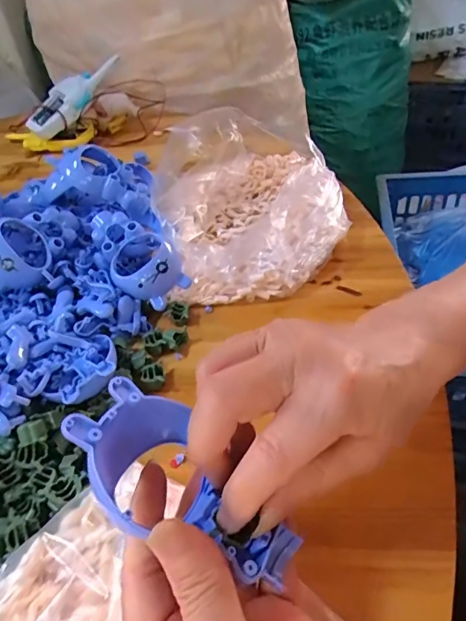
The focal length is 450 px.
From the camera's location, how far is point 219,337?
368mm

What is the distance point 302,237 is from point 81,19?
589 mm

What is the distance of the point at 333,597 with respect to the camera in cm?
22.7

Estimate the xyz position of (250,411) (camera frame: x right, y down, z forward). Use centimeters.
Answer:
(0.7, 3.9, 17.6)

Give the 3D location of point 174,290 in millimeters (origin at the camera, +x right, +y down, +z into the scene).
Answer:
(-51, -17, 393)

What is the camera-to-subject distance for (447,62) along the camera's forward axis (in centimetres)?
166.2

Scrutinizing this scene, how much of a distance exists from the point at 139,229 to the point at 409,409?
10.86 inches

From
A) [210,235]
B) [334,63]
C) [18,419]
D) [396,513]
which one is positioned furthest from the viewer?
[334,63]

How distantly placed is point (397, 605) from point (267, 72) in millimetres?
825

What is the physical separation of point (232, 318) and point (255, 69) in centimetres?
58.9

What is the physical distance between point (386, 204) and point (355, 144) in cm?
31.3

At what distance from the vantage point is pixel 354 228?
44.5 cm

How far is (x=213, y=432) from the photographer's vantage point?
0.176m

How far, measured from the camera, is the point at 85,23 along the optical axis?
2.352 ft

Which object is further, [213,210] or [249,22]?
[249,22]

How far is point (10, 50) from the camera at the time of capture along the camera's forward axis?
1.109 m

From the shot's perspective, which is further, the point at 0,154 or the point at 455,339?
the point at 0,154

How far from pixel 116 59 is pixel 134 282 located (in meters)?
0.500

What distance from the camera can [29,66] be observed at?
3.684 ft

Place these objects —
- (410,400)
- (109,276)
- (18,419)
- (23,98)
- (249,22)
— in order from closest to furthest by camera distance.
(410,400) < (18,419) < (109,276) < (249,22) < (23,98)

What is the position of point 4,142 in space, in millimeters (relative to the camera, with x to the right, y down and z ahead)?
(-386, -284, 763)

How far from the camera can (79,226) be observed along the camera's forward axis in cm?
42.3

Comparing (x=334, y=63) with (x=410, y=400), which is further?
(x=334, y=63)
